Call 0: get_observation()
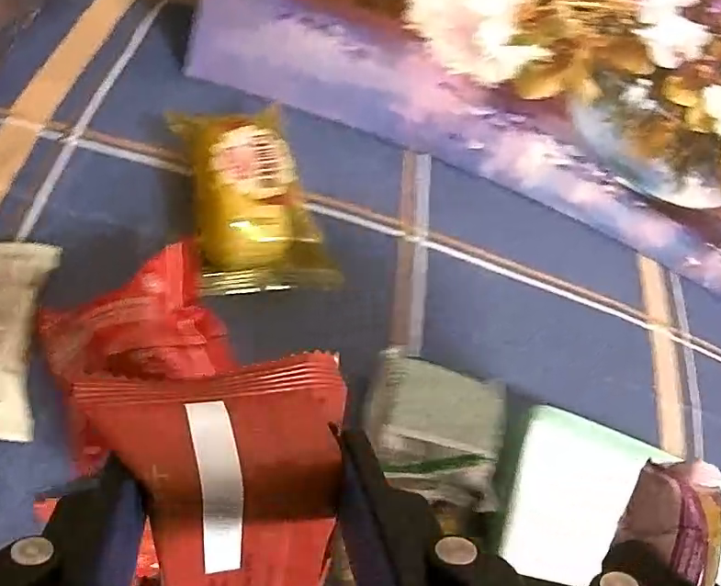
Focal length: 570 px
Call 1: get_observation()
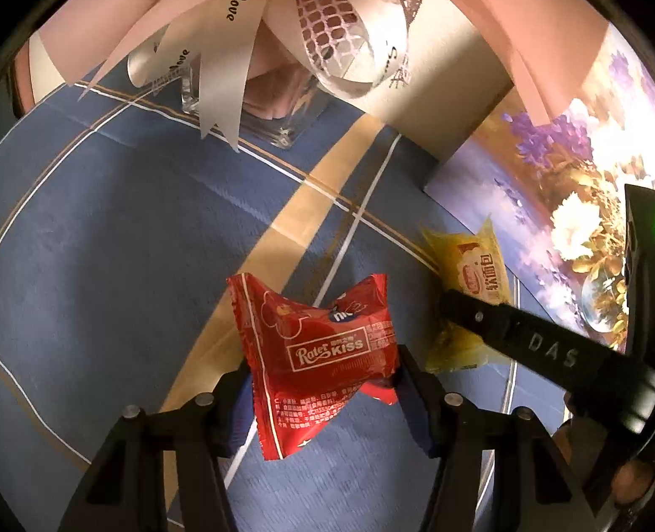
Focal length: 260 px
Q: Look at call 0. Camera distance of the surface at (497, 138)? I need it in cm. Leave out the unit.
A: 35.1
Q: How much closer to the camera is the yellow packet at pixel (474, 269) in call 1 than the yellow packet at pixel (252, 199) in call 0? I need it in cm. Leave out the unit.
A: 9.5
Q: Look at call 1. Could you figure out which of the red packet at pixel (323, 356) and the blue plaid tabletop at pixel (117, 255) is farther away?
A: blue plaid tabletop
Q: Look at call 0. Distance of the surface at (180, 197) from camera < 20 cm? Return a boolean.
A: False
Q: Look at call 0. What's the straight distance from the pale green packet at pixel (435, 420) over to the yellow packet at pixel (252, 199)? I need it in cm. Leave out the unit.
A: 12.5
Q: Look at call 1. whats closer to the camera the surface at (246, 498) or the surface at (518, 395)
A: surface at (246, 498)
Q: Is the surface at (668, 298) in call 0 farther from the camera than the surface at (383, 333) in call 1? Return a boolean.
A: True
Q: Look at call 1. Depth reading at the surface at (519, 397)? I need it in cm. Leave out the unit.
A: 17.5
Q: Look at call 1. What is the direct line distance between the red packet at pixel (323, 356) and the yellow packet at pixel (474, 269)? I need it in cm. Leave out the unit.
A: 11.7
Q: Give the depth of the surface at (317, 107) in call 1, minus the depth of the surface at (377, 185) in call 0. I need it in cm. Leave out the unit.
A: -12.0
